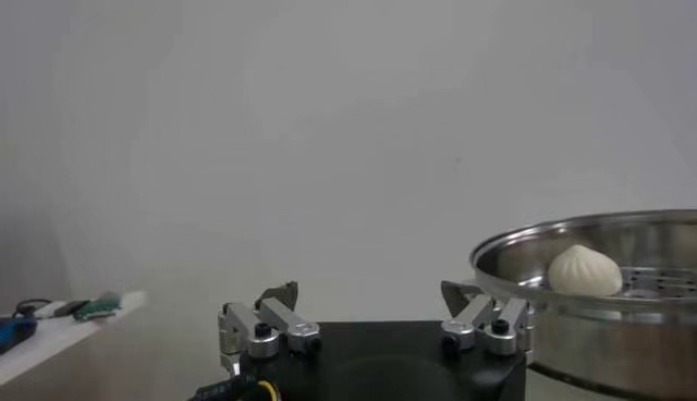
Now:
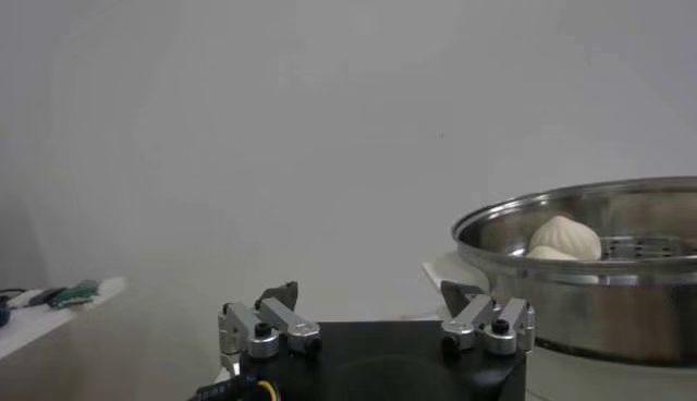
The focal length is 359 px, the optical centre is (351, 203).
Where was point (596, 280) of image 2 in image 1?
[618, 316]
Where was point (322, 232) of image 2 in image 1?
[339, 252]
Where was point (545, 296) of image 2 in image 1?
[564, 330]
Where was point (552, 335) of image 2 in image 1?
[574, 370]
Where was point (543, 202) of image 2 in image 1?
[562, 229]
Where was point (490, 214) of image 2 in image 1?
[508, 240]
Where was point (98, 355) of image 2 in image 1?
[115, 367]
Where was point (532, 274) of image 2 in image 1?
[551, 306]
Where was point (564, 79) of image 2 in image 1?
[583, 106]
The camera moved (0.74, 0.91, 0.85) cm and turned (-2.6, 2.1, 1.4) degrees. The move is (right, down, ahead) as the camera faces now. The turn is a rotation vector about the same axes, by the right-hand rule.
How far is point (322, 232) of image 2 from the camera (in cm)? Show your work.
Match in image 1: (339, 252)
Lens distortion: small
With the camera's turn undone = (339, 252) rotated by (2.6, -2.1, -1.4) degrees = (327, 236)
Parallax in x = 327 - 322 = 5 px, too small to triangulate
Depth by eye ~ 66.9 cm
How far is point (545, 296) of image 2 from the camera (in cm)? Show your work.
Match in image 1: (564, 330)
Lens distortion: small
With the camera's turn undone = (564, 330) rotated by (2.6, -2.1, -1.4) degrees = (546, 305)
Parallax in y = 305 - 296 = 9 px, too small to triangulate
Depth by eye ~ 26.6 cm
